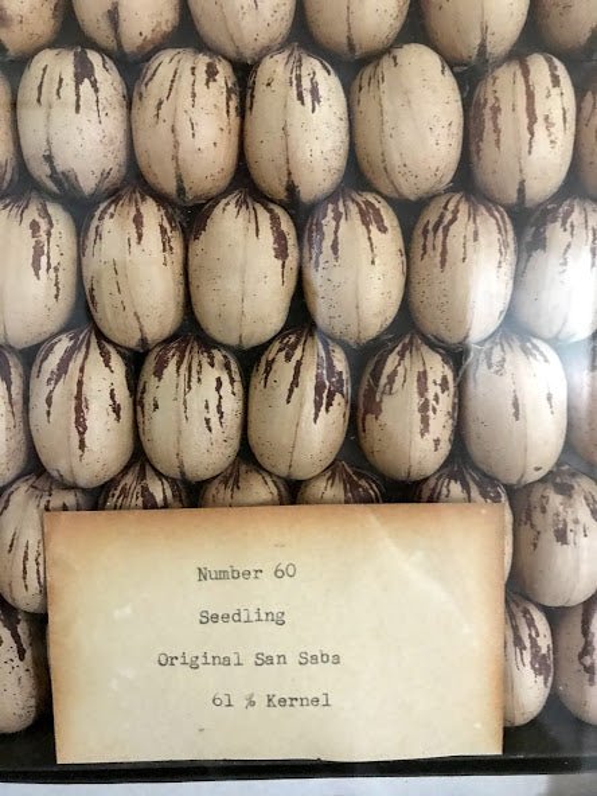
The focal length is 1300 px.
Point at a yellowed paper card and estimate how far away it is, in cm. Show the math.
Position in the image: (276, 631)
Edges: (50, 635), (502, 627)
Size in the image = √((502 − 50)² + (635 − 627)²) = 452 px
True size ≈ 9.0 cm
Depth = focal length × true size ÷ size in the image = 1300 × 9.0 ÷ 452 = 25.9 cm
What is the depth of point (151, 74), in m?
0.248
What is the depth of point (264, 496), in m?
0.259
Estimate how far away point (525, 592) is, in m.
0.265
